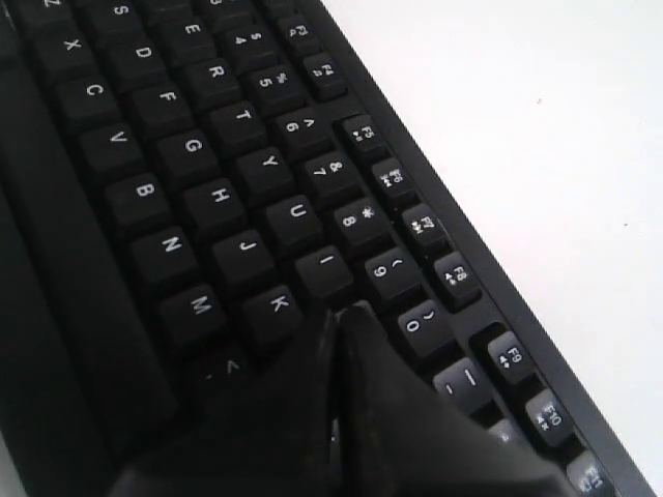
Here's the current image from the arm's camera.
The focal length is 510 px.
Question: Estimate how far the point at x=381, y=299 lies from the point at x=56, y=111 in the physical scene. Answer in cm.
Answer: 11.2 centimetres

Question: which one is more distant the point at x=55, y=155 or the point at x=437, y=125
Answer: The point at x=437, y=125

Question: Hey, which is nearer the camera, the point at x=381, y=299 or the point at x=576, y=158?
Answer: The point at x=381, y=299

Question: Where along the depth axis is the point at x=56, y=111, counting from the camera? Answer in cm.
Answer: 15.4 centimetres

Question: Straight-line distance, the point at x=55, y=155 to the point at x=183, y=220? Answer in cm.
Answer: 4.0 centimetres

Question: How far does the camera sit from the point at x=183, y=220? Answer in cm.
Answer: 14.8 centimetres

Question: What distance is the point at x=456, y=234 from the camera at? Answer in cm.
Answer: 16.9 centimetres

